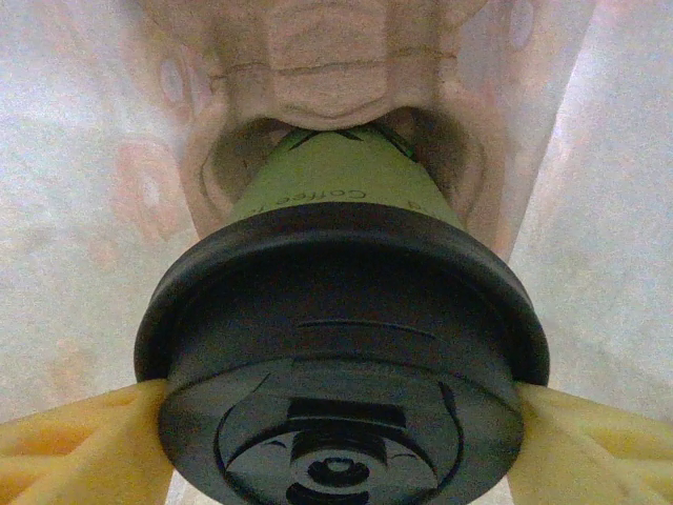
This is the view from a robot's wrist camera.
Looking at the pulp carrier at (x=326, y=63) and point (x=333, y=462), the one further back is the pulp carrier at (x=326, y=63).
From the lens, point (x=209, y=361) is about 7 cm away.
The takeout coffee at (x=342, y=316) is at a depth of 6 cm.
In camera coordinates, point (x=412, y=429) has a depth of 7 cm.
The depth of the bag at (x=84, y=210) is 10 cm.
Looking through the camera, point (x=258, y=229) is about 7 cm away.
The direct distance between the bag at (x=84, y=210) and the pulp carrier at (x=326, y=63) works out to 8 cm.
